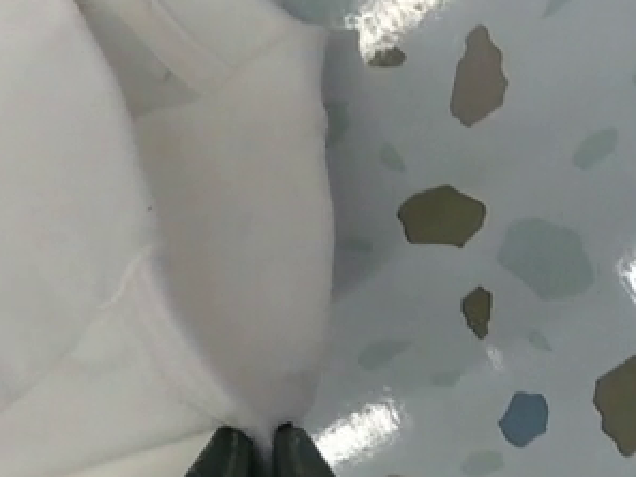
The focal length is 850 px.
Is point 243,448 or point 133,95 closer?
point 243,448

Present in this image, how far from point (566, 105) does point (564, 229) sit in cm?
2.9

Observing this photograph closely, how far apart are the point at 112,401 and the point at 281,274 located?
1.97 inches

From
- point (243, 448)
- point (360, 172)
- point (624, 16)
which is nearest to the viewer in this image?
point (243, 448)

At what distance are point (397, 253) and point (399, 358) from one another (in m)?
0.03

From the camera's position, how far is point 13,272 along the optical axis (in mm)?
210

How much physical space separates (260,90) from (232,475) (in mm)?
120

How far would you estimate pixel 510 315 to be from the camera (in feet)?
0.71

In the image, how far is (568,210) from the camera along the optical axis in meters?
0.21

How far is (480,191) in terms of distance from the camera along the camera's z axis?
21.2 cm

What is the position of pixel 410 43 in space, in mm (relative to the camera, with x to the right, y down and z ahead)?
(22, -46, 210)

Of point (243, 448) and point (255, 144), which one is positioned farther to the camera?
point (255, 144)

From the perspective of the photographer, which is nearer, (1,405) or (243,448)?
(243,448)

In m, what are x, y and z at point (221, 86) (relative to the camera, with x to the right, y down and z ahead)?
(-0.024, -0.037, 0.213)

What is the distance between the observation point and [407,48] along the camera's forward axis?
210 mm

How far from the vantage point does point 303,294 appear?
188 millimetres

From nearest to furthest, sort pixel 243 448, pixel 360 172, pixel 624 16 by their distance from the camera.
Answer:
pixel 243 448 < pixel 624 16 < pixel 360 172

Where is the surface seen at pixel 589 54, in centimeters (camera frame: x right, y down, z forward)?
(6.2, -4.1, 20.1)

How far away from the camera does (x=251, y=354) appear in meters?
0.17

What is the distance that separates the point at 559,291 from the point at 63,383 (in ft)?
0.41

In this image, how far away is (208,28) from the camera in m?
0.21

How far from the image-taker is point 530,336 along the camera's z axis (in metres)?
0.22
